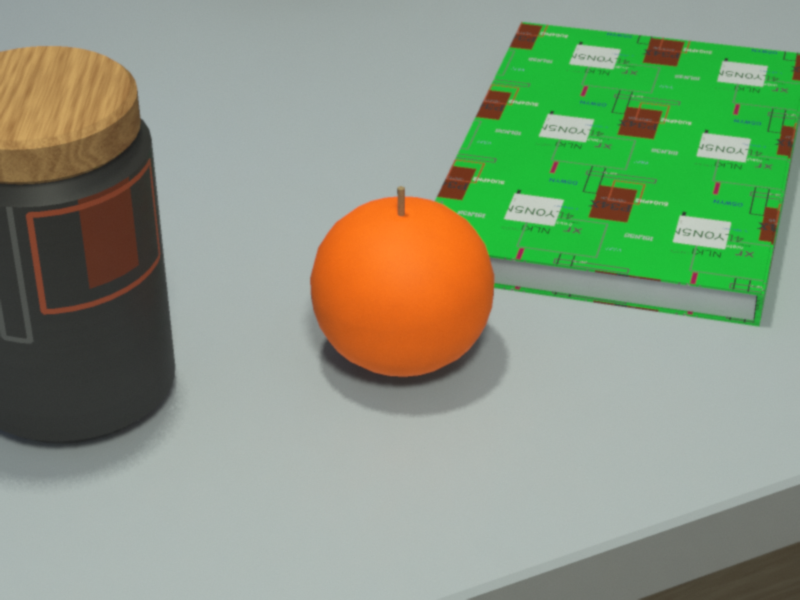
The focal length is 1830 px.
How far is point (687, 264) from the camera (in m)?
0.654
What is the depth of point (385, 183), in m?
0.728
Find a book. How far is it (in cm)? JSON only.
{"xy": [631, 170], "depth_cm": 70.7}
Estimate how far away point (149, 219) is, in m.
0.571
